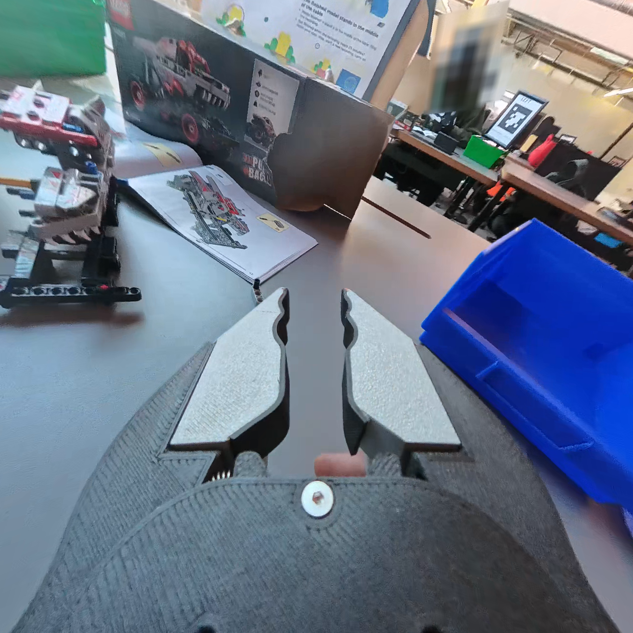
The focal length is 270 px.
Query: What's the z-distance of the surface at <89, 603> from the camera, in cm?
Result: Somewhere near 3.8 centimetres.
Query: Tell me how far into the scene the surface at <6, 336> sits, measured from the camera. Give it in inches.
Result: Around 6.1 inches.
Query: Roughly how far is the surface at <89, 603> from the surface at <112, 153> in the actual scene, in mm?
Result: That's roughly 268 millimetres.
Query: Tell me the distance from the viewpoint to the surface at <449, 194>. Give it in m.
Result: 3.539 metres.
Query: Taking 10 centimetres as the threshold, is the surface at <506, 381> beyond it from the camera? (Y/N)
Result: Y
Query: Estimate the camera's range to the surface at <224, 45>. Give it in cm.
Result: Looks like 28.0 centimetres.
